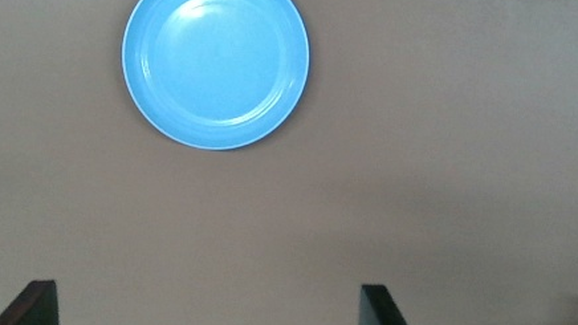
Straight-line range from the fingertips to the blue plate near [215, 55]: 0.415 m.
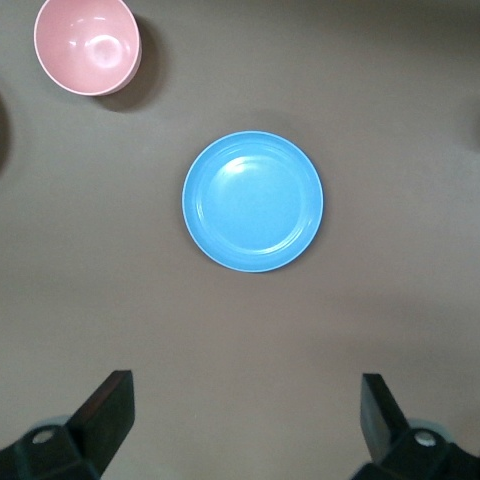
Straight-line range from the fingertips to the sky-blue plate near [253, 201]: 0.415 m.
